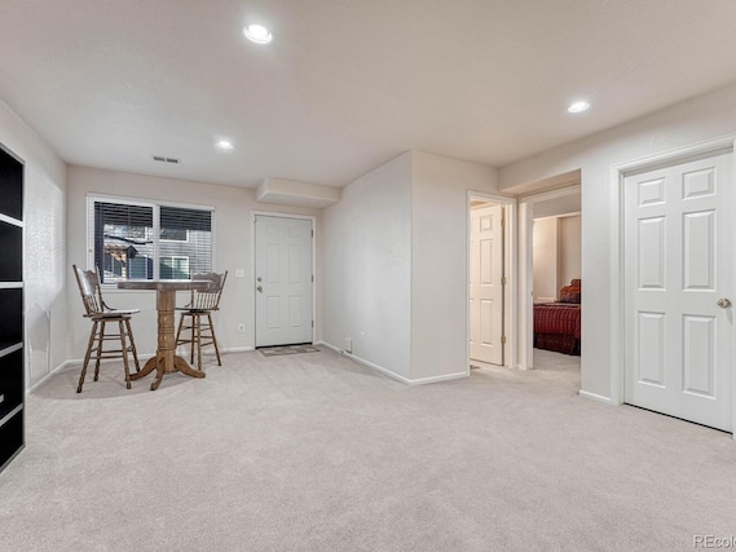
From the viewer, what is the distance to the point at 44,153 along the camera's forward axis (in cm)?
339

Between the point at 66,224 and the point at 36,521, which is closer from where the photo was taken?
the point at 36,521

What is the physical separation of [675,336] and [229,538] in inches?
123

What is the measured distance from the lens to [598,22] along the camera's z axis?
1.79m

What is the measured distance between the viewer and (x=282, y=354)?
4790mm

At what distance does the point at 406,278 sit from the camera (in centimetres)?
360

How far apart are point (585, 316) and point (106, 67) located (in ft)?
12.9

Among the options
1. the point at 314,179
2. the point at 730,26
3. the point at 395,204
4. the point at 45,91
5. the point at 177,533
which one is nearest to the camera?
the point at 177,533

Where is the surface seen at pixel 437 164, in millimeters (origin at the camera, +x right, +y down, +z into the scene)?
(700, -1120, 3688)

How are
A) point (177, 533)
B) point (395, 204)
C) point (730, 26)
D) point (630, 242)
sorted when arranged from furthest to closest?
point (395, 204) → point (630, 242) → point (730, 26) → point (177, 533)

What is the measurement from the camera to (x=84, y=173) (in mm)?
4164

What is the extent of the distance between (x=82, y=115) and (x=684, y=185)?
454 centimetres

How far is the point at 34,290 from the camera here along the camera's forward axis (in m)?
3.22

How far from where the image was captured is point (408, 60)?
83.0 inches

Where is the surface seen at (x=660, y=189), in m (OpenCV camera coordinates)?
(2.19, -0.65, 2.78)

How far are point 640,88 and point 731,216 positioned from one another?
102 centimetres

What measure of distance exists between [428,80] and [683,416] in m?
2.94

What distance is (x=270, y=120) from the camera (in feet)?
9.61

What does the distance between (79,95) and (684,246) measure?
438 cm

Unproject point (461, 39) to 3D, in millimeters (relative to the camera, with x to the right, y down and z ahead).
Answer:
(486, -1240, 1921)

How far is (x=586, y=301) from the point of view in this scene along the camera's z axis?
10.5 feet

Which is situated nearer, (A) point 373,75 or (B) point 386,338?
(A) point 373,75

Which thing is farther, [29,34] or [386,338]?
[386,338]
